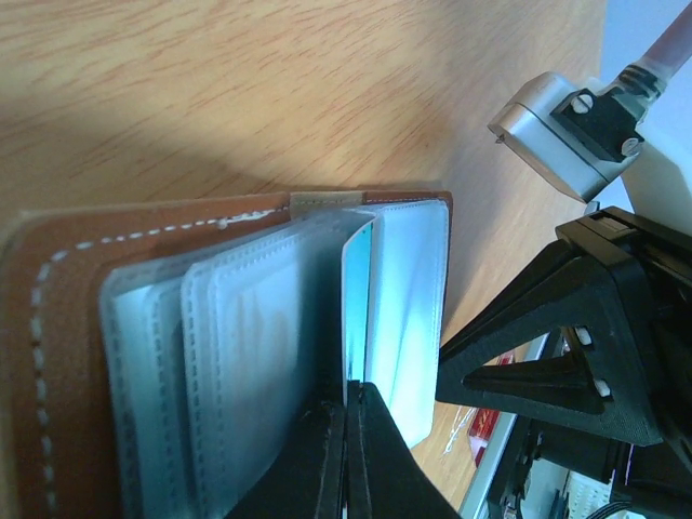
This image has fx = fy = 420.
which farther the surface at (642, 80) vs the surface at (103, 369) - the surface at (642, 80)
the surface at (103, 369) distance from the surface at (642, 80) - 15.1 cm
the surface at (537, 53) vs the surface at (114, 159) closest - the surface at (114, 159)
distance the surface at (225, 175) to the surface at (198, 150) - 0.8 cm
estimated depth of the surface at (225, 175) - 8.6 cm
